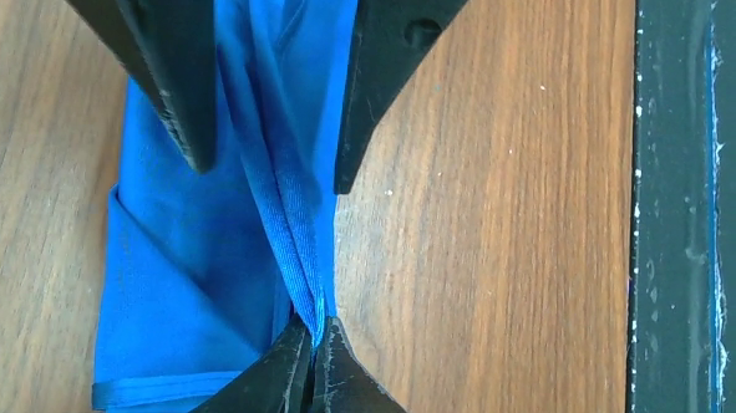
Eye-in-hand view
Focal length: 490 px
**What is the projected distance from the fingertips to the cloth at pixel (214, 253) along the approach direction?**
~4.5cm

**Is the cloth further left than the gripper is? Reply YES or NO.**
YES

